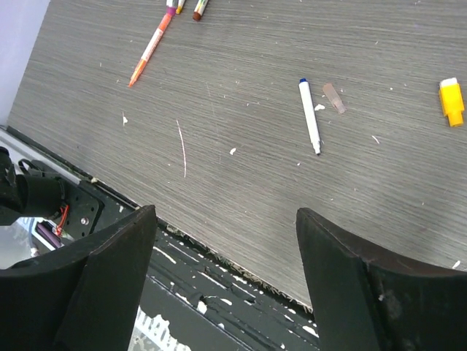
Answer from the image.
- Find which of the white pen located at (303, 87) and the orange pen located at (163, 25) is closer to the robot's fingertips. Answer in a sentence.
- It would be the white pen.
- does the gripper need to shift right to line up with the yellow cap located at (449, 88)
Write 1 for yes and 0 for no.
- 1
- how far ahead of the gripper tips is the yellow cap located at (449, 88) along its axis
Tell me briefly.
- Still 0.132 metres.
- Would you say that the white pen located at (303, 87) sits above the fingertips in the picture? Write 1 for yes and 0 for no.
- 1.
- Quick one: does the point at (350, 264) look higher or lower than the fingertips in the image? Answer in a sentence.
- In the image, the point at (350, 264) appears lower than the fingertips.
